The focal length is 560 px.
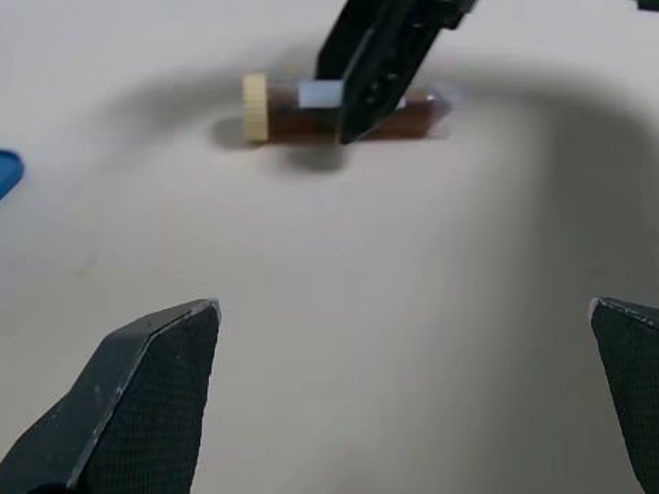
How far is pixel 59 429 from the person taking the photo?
63 millimetres

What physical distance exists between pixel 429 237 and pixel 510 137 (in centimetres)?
10.5

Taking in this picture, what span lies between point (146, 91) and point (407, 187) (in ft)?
0.590

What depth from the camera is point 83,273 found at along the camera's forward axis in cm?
22.2

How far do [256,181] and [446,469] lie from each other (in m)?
0.165

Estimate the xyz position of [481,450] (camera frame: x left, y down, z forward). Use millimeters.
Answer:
(-44, 59, 158)

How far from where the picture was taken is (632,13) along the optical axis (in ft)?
1.637

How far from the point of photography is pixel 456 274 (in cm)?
21.9

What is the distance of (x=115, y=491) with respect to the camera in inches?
2.48

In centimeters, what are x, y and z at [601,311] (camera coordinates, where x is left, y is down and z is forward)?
(-4.8, 1.1, 9.5)

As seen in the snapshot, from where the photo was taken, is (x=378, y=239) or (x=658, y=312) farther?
(x=378, y=239)

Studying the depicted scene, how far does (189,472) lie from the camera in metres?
0.084

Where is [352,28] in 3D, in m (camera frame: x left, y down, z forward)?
(-0.012, -0.112, 0.291)

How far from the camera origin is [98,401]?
0.217 ft

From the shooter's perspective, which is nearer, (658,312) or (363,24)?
(658,312)

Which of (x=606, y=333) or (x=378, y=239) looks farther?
(x=378, y=239)

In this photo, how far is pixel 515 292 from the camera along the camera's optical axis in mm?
211

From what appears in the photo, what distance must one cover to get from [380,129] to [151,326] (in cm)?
24.5

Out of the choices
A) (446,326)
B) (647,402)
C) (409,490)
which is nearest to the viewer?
(647,402)

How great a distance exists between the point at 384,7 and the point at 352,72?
0.103ft

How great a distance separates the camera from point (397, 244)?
0.233 meters

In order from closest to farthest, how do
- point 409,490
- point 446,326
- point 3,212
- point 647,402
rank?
point 647,402
point 409,490
point 446,326
point 3,212

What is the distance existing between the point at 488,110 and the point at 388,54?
10.8 centimetres
